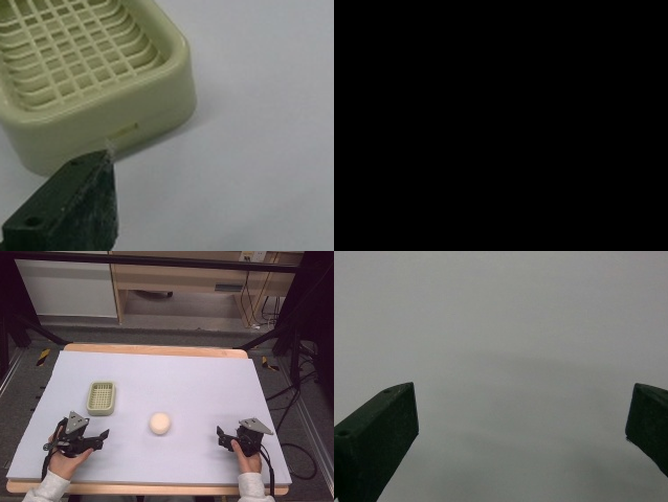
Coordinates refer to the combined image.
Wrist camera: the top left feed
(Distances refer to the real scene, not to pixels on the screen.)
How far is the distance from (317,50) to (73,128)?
138mm

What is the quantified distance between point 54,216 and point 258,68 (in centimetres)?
15.8

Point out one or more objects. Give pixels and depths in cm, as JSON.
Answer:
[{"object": "dish", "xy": [75, 50], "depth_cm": 19.9}]

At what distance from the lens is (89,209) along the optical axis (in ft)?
0.272

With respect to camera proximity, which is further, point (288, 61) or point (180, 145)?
point (288, 61)

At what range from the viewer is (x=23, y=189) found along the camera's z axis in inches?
6.65

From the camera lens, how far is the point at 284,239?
143 millimetres

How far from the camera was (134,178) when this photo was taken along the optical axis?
0.167m

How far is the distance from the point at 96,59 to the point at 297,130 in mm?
103

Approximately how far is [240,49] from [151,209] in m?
0.107

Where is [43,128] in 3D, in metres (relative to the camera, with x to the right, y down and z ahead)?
(-0.046, 0.002, 0.152)

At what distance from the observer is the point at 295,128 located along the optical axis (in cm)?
17.7

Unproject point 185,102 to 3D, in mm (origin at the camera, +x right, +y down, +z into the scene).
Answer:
(9, -10, 177)

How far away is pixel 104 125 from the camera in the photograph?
16.1cm

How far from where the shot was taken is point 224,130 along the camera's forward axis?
0.590ft

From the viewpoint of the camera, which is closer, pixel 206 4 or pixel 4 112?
pixel 4 112

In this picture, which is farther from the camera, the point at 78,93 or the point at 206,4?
the point at 206,4

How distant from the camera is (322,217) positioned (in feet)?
0.482
